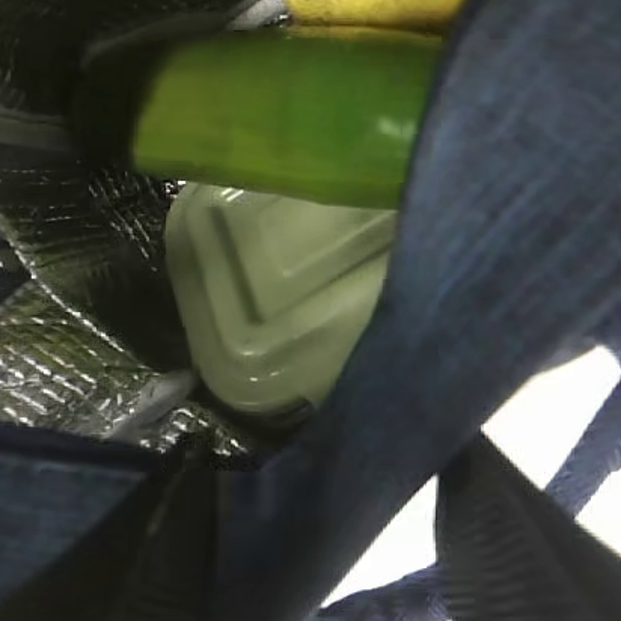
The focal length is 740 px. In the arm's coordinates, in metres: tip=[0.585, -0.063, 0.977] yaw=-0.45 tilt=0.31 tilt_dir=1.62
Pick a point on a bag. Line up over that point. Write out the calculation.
Bag: pixel (130, 546)
Spot straight below the gripper: (326, 479)
Offset right in the picture: about -0.017 m
Offset up in the picture: about 0.007 m (measured in the arm's xy plane; from this camera angle, the point appears below the landing spot)
Picture right, in the arm's axes = (cos(yaw), sin(yaw)) = (cos(-0.45), sin(-0.45)) = (0.900, -0.435)
Picture up, in the arm's axes = (-sin(yaw), cos(yaw)) = (0.435, 0.900)
Move = offset right * picture right + offset up * picture up = -0.017 * (0.900, -0.435) + 0.007 * (0.435, 0.900) = (-0.012, 0.014) m
New position = tip + move = (0.585, -0.063) + (-0.012, 0.014) = (0.573, -0.049) m
Length of the move = sqrt((-0.012)^2 + 0.014^2) = 0.018 m
Lined up already (within 0.02 m)? 0.018 < 0.02, so yes
